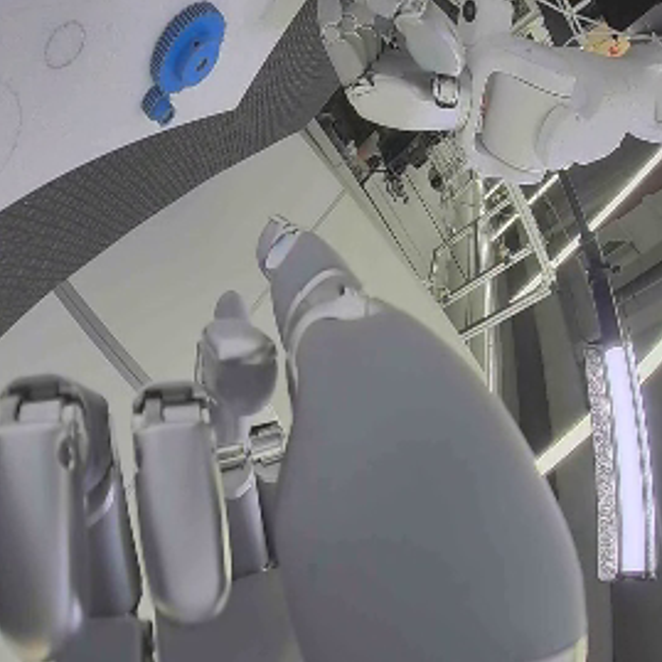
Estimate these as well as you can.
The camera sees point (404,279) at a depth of 139.1 centimetres.
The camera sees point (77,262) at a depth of 30.3 centimetres.
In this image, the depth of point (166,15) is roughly 16.6 centimetres.
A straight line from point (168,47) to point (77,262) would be 22.9 centimetres long.
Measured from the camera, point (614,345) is 54.5 centimetres away.
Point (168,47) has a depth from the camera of 17.9 centimetres.
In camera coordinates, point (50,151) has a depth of 16.1 centimetres.
